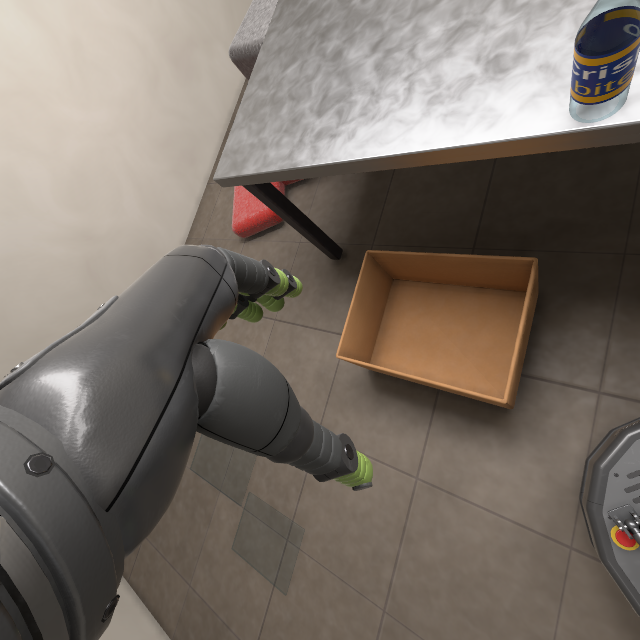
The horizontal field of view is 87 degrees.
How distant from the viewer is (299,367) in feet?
5.305

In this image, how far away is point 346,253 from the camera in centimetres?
165.2

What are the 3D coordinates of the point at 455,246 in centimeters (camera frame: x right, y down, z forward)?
(55.3, -30.0, 136.5)

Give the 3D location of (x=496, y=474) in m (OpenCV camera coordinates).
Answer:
(0.572, 0.500, 1.084)

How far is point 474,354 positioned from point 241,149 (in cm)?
106.5

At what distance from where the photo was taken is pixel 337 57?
950 millimetres

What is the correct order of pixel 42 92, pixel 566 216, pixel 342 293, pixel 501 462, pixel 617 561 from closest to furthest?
pixel 617 561 < pixel 501 462 < pixel 566 216 < pixel 342 293 < pixel 42 92

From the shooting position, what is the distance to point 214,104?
248.7cm

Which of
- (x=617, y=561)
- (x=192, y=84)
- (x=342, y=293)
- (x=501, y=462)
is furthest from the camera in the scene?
(x=192, y=84)

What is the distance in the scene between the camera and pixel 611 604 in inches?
34.47

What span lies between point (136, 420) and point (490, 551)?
132.1 cm

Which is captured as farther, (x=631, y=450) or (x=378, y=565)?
(x=378, y=565)

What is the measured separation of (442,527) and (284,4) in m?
1.902

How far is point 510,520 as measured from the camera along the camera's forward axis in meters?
1.033

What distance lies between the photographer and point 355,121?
84.2 centimetres

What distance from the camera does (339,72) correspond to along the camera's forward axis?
927 mm

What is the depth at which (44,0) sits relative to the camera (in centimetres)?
167.3

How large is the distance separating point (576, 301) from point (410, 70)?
0.874m

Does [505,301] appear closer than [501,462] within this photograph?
No

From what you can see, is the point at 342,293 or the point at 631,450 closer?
the point at 631,450

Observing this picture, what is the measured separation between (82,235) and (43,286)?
0.356 metres

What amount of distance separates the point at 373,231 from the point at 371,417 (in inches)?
33.71

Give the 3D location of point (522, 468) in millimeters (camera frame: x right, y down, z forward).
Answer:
(637, 467, 1052)
